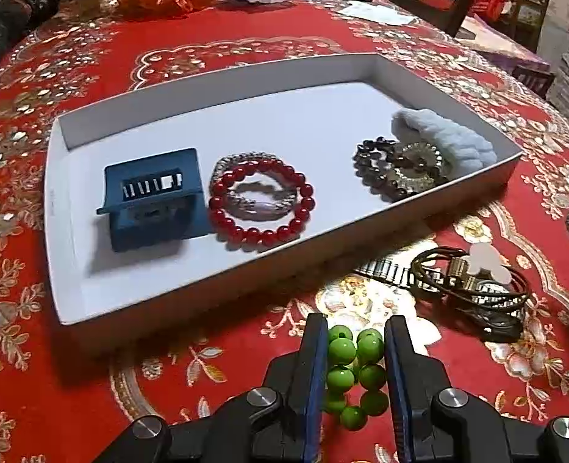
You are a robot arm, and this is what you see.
Q1. Find the depth of the white tray at (72, 279). Report lengths in centimeters. Digits only. It may not be in the frame, in which case answer none.
A1. 18.9

